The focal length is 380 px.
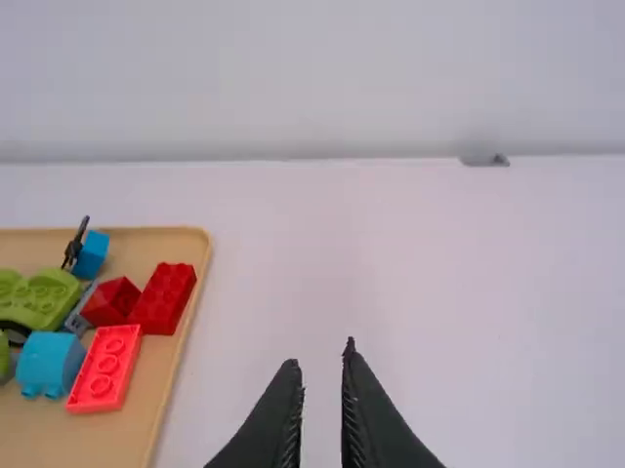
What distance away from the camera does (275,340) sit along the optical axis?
0.299 m

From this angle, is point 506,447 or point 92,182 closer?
point 506,447

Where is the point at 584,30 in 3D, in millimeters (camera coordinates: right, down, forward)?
(337, -265, 483)

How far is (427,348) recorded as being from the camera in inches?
11.54

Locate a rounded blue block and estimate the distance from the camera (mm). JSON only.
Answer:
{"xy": [44, 365], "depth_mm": 249}

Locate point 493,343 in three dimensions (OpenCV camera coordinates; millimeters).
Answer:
(135, 83, 297)

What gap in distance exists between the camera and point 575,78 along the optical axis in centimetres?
51.9

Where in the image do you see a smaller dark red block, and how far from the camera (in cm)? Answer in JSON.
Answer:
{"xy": [110, 299], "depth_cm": 29.0}

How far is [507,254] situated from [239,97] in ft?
1.276

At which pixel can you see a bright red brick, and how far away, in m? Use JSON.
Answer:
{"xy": [104, 369], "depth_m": 0.260}

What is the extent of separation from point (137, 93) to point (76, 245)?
0.268m

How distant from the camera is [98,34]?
46.6 centimetres

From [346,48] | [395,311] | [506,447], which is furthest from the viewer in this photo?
[346,48]

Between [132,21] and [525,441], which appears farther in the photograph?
[132,21]

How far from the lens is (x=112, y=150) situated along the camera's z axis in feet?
1.824

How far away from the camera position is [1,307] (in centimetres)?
28.6

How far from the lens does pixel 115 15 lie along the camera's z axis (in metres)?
0.454

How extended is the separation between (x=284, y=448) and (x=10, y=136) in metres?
0.671

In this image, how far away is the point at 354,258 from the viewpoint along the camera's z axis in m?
0.375

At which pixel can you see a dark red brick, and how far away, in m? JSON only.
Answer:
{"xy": [164, 297], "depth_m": 0.303}

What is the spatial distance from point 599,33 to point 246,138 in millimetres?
486
